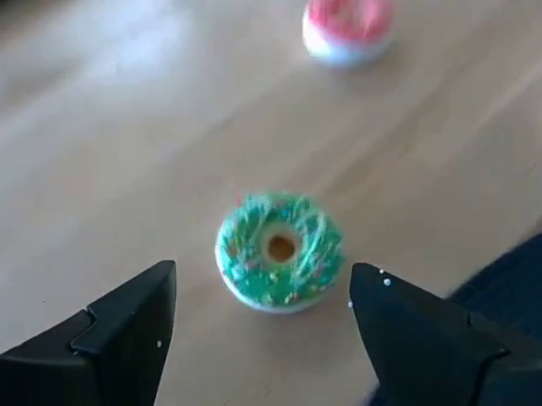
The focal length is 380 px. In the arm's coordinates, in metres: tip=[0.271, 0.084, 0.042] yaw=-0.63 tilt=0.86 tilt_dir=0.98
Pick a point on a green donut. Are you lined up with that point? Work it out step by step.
Green donut: pixel (278, 250)
Going straight down, the gripper lands at: (269, 315)
Error right in the image ≈ 0.004 m
Error up in the image ≈ 0.023 m
Image right, in the arm's axes = (cos(yaw), sin(yaw)) = (cos(-0.63), sin(-0.63)) = (0.808, -0.589)
Image up, in the arm's axes = (-sin(yaw), cos(yaw)) = (0.589, 0.808)
Move = error right × image right + error up × image up = 0.004 × (0.808, -0.589) + 0.023 × (0.589, 0.808) = (0.017, 0.016) m
Goal = tip + move = (0.271, 0.084) + (0.017, 0.016) = (0.288, 0.100) m
Length of the move = √(0.017² + 0.016²) = 0.023 m
Lined up (within 0.02 m)? 0.023 ≥ 0.02, so no
